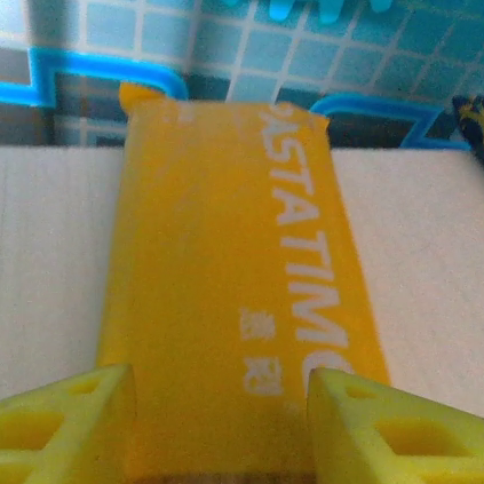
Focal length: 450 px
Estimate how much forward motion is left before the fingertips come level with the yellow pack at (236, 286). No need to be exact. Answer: 3 centimetres
